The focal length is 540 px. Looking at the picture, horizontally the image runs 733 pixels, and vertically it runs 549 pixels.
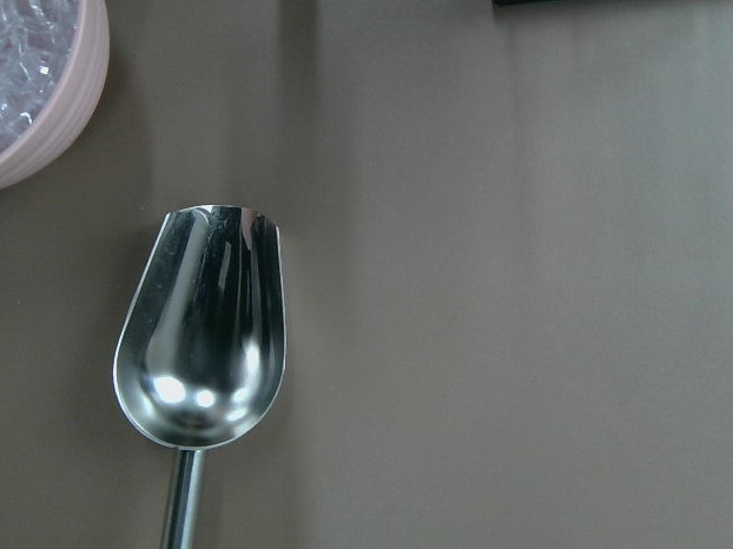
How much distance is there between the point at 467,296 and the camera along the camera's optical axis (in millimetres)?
359

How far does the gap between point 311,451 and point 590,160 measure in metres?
0.27

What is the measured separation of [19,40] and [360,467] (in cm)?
32.8

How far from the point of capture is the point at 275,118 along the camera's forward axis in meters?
0.36

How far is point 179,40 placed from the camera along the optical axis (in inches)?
14.10

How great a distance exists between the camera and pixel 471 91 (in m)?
0.36

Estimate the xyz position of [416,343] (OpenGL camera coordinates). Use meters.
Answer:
(0.033, -0.045, -0.358)

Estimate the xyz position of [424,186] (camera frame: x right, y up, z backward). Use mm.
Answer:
(38, 58, -359)

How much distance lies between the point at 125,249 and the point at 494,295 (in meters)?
0.24

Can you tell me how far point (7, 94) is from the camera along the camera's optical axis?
30.0cm

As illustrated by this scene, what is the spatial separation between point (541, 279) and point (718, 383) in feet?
0.45

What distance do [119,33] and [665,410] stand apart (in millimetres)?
437

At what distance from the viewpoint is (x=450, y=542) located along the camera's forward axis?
1.169 feet

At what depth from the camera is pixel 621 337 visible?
360 millimetres

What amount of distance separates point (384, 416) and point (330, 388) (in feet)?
0.13

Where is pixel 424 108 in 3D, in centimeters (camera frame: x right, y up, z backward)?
(3.8, 10.9, -36.0)

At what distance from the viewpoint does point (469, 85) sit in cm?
36.0

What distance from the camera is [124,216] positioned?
35.6 cm
